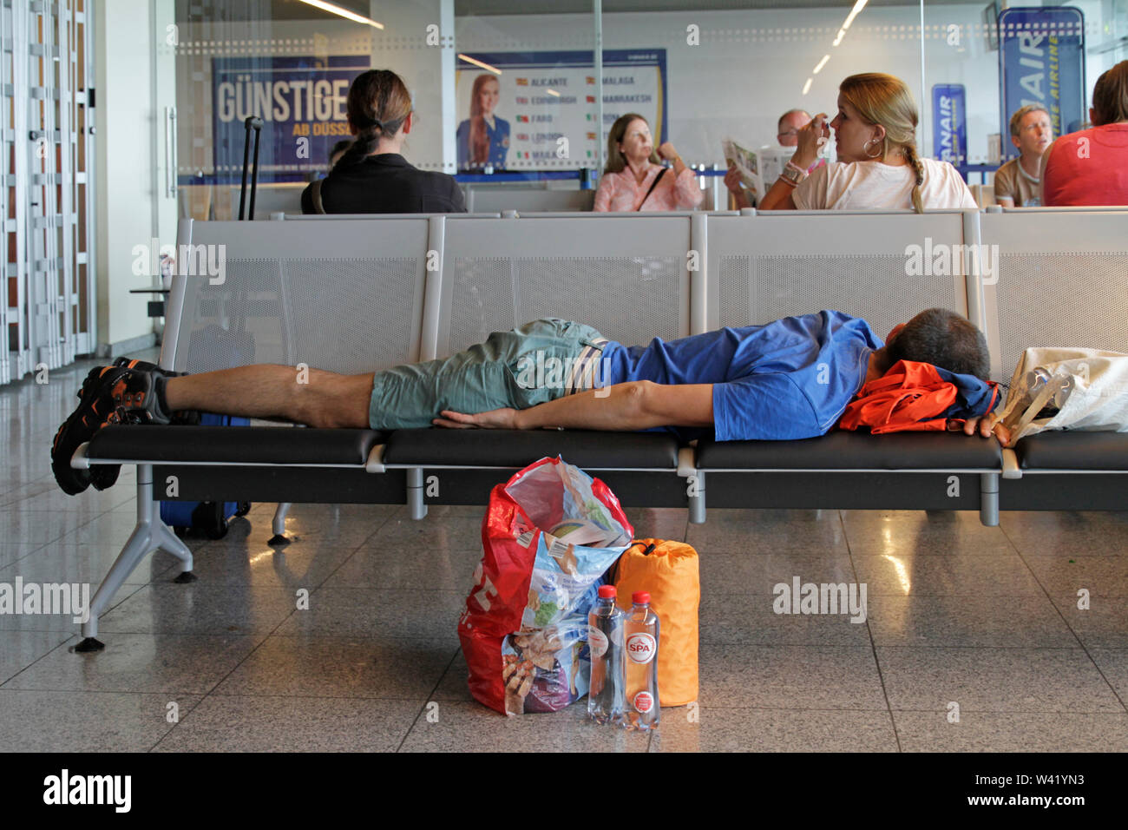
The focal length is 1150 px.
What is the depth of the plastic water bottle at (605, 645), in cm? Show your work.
Edges: (605, 584), (605, 723)
True size ≈ 30.9 cm
Apparent size = 723 − 584 = 139 px
Distance = focal length × true size / apparent size = 1150 × 30.9 / 139 = 255.6 cm
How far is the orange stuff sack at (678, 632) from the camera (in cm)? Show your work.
Edges: (660, 539), (660, 705)
True size ≈ 38.0 cm
Apparent size = 705 − 539 = 166 px
Distance = focal length × true size / apparent size = 1150 × 38.0 / 166 = 263.3 cm
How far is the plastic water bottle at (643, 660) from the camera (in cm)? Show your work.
Edges: (641, 591), (640, 729)
True size ≈ 30.1 cm
Apparent size = √((641 − 640)² + (729 − 591)²) = 138 px
Distance = focal length × true size / apparent size = 1150 × 30.1 / 138 = 250.8 cm
